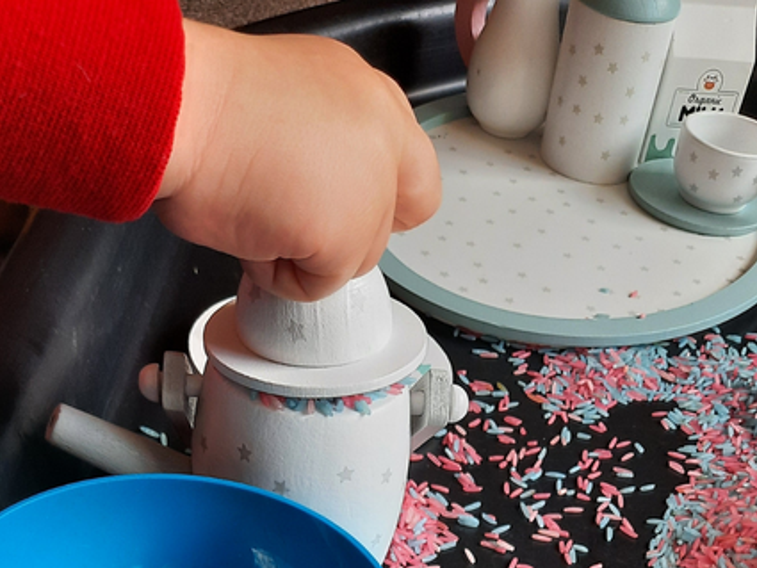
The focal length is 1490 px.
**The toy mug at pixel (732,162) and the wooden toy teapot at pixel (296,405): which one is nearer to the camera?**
the wooden toy teapot

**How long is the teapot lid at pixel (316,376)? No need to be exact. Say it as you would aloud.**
six centimetres

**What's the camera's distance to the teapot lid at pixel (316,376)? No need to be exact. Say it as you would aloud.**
forty-two centimetres

